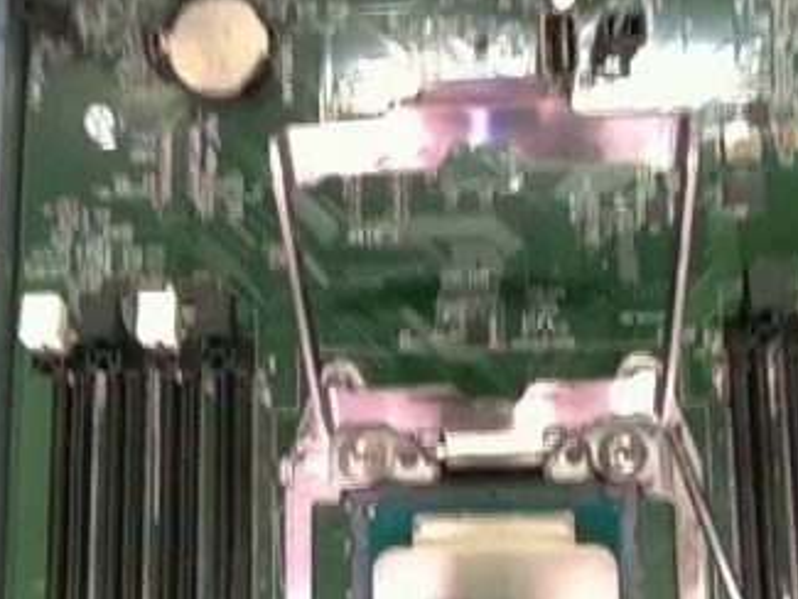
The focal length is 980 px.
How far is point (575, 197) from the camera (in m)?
0.186
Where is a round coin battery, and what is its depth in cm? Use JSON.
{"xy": [217, 40], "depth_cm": 18.7}
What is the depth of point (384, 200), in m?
0.187
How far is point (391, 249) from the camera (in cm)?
18.6
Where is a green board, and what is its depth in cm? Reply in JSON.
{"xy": [119, 227], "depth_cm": 18.8}
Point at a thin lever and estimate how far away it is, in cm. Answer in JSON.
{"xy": [732, 583], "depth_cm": 17.2}
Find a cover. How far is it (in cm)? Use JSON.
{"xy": [484, 128], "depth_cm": 18.1}
